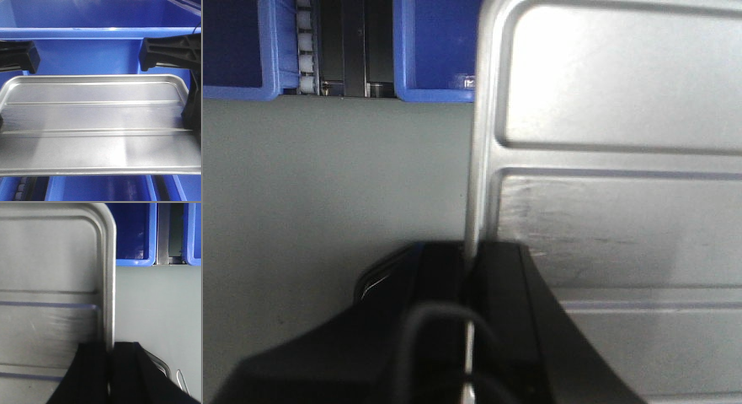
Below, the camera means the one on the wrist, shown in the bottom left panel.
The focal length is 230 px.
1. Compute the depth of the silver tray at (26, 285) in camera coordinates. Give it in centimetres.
The depth is 12.0cm.
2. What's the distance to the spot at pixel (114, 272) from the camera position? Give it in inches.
Around 4.6in.
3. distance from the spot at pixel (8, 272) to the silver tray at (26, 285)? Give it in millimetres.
It's about 11mm.
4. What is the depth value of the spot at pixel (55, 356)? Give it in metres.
Looks like 0.133m.
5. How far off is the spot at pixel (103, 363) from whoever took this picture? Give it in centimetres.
I'd estimate 9.8cm.
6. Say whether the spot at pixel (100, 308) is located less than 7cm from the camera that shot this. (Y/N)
N
